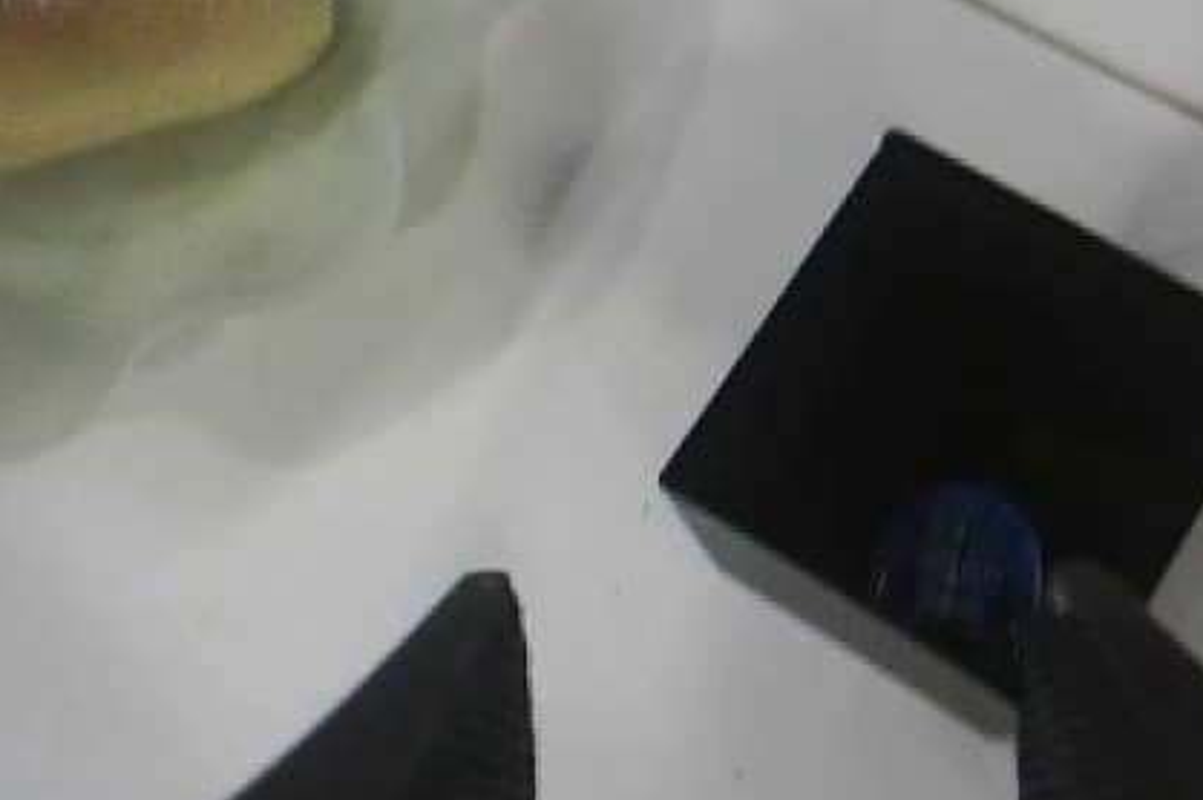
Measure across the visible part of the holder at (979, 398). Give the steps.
True size ≈ 7.1 cm
Opposite edges: (772, 309), (1173, 559)
Apparent size = sqrt((1173 - 772)^2 + (559 - 309)^2) = 473 px
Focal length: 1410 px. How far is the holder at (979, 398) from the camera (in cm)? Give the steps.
Depth = focal length * true size / apparent size = 1410 * 7.1 / 473 = 21.2 cm
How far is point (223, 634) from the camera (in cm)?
31.5
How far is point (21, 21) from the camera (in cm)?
29.3
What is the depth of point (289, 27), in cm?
32.7
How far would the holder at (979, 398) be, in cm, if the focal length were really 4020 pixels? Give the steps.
Depth = focal length * true size / apparent size = 4020 * 7.1 / 473 = 60.3 cm
